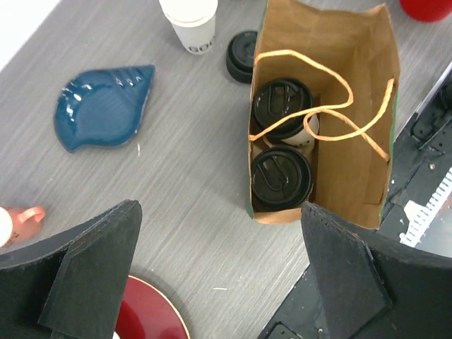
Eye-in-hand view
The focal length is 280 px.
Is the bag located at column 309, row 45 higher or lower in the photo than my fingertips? higher
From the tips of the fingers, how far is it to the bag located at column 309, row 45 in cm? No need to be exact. about 25 cm
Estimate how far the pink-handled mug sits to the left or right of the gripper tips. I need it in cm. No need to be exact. left 33 cm
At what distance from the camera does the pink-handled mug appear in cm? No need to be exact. about 44 cm
